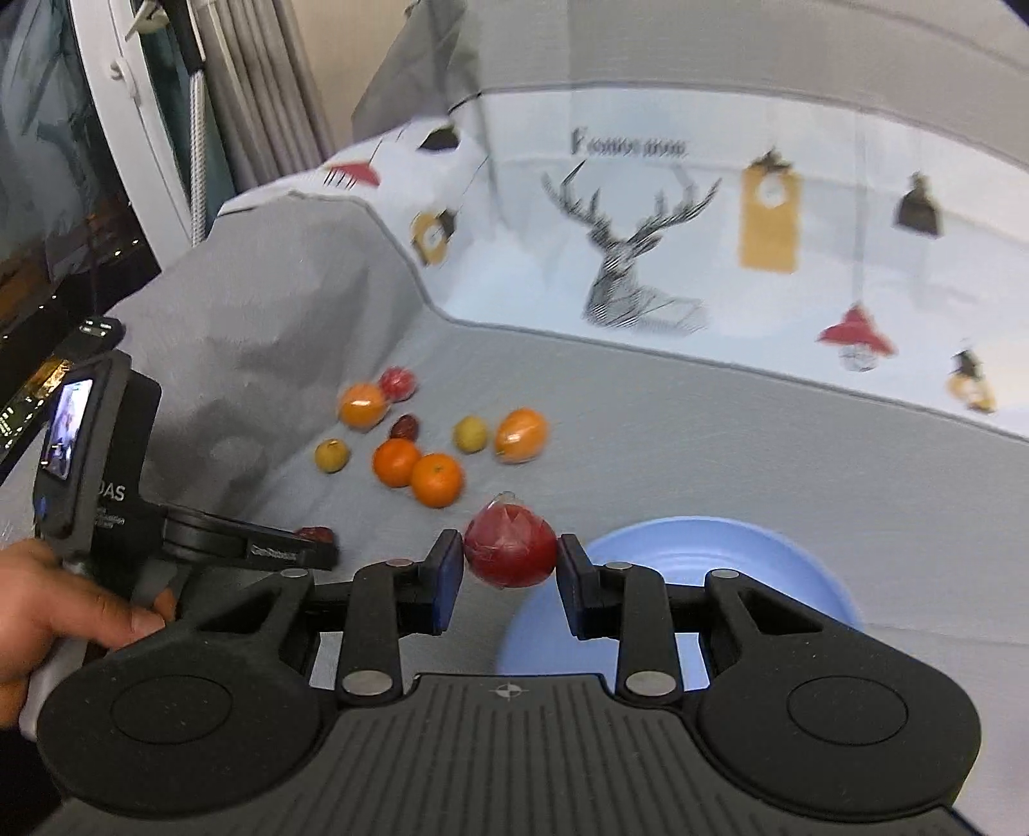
Question: With view-space z negative in front of the camera, would the orange seen at x=437, y=480 or the red fruit seen at x=509, y=544 have a z of smaller magnitude? Answer the red fruit seen at x=509, y=544 or the orange seen at x=437, y=480.
Answer: the red fruit

Question: Would lifting the blue plate seen at x=683, y=550 straight up in the picture leave it on the left side of the image?
Answer: no

Question: Does the part of the blue plate seen at x=683, y=550 fall inside the right half of the frame?
Answer: yes

